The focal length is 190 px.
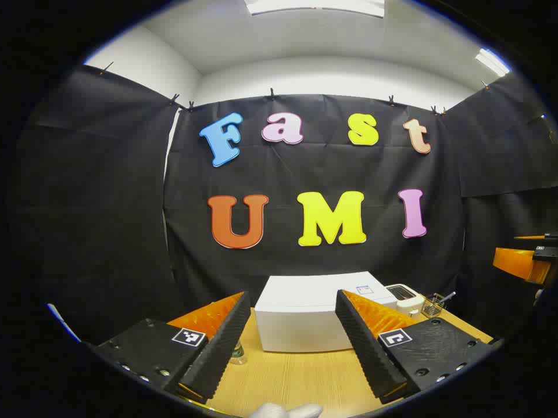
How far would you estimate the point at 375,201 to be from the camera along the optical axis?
810 millimetres

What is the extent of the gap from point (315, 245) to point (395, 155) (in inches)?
26.66

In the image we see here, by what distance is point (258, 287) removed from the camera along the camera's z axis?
81.3 cm

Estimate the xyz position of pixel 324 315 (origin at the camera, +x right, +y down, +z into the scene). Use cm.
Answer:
(10.2, 29.0, 36.5)

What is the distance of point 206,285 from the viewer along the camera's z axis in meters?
0.82

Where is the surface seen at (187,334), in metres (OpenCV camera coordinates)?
(-0.050, 0.073, 0.066)

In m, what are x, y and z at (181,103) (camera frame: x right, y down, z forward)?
(-0.622, -0.734, 0.847)

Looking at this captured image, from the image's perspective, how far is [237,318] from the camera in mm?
107

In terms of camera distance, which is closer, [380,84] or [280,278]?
[280,278]

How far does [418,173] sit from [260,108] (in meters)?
0.96

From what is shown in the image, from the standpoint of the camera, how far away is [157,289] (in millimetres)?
678

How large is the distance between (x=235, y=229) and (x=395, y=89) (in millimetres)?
1451

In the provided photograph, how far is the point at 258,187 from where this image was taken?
0.85 m

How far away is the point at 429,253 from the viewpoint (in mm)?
720

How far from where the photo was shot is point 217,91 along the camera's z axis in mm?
912

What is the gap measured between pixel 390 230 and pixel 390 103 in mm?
910

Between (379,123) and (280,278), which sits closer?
(280,278)

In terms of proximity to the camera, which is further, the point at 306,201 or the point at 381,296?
the point at 306,201

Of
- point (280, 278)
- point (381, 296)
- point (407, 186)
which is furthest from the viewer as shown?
point (407, 186)

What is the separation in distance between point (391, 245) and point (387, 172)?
0.42 metres

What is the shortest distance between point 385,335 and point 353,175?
0.86 m

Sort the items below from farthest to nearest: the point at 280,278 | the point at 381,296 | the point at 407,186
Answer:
the point at 407,186
the point at 280,278
the point at 381,296

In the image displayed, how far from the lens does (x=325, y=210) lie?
82.6cm
